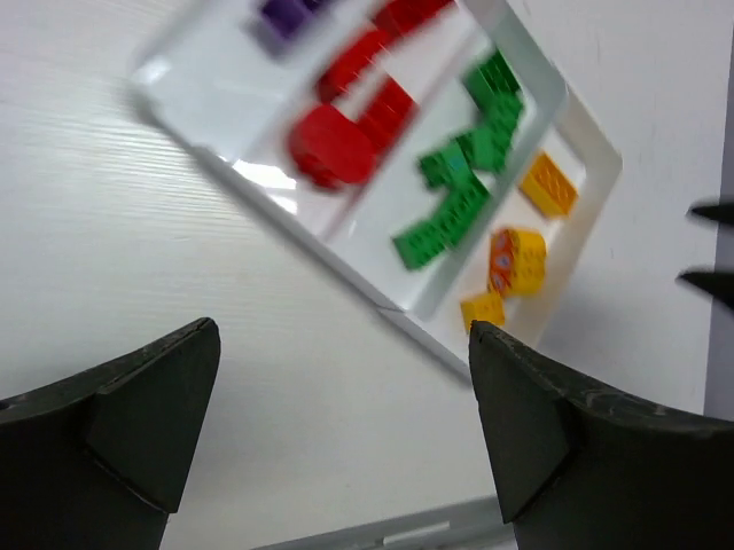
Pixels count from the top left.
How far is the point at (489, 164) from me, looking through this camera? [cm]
roughly 39.2cm
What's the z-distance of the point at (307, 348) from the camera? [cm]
roughly 34.5cm
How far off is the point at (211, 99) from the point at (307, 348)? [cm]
roughly 19.0cm
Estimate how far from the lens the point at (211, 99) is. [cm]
roughly 30.0cm
